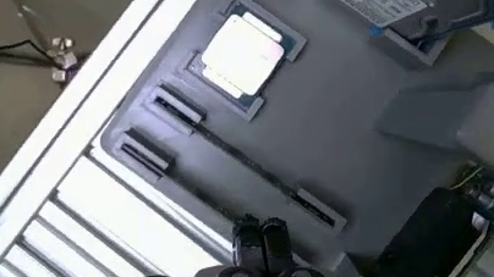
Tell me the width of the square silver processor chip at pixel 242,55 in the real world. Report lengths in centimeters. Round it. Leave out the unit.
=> 4
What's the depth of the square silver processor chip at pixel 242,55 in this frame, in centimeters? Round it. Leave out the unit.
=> 30
